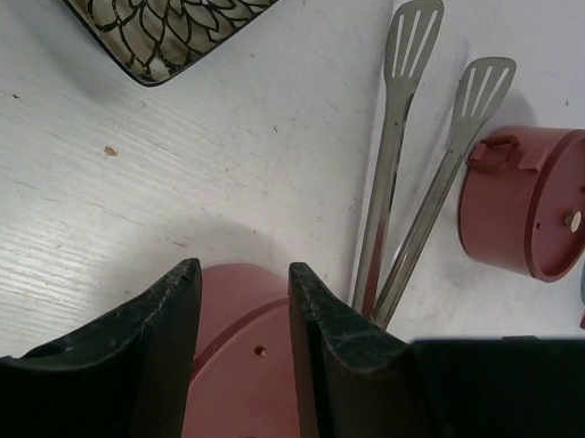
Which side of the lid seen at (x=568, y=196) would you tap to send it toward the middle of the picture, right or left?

right

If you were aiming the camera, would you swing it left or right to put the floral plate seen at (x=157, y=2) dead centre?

left

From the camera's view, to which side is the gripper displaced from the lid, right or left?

left

